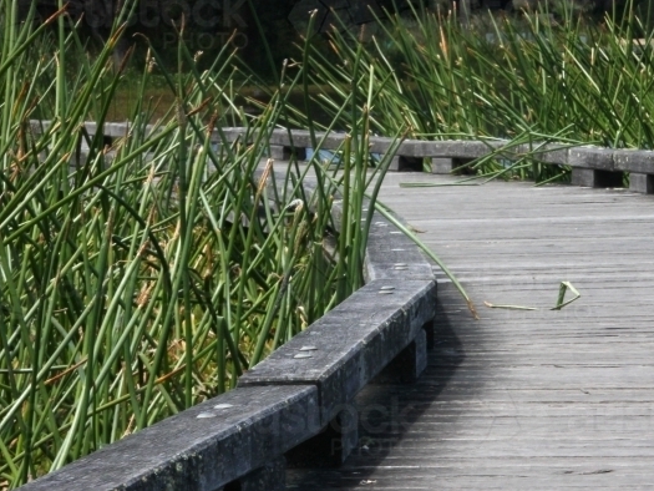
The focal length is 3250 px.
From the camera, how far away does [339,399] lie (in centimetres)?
532

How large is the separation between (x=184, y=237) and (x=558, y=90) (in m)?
9.92

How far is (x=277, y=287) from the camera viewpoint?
19.9 ft

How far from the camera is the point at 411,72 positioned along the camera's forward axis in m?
17.9

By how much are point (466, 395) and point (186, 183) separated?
0.77 metres

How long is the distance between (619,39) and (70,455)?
10938mm

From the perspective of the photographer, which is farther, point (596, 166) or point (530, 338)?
point (596, 166)

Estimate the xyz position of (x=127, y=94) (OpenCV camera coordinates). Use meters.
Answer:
(-2.49, -1.90, 40.73)

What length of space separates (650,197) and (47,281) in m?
7.97

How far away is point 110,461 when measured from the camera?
13.7ft

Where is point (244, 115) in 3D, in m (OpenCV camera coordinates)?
(-0.21, -0.32, 8.11)

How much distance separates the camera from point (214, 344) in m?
6.11

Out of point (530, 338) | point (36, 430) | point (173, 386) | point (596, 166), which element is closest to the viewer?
point (36, 430)

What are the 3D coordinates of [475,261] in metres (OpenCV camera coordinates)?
(0.45, 0.05, 9.91)

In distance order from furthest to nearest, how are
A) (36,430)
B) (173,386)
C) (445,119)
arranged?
1. (445,119)
2. (173,386)
3. (36,430)

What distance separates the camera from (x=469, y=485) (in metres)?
5.04

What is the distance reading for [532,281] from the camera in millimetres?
9098

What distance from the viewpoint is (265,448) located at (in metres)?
4.73

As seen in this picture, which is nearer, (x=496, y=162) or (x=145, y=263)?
(x=145, y=263)

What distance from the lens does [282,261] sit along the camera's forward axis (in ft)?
21.3

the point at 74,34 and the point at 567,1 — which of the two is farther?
the point at 567,1

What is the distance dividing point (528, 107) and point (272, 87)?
6592 mm

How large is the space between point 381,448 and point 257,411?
2.85 ft
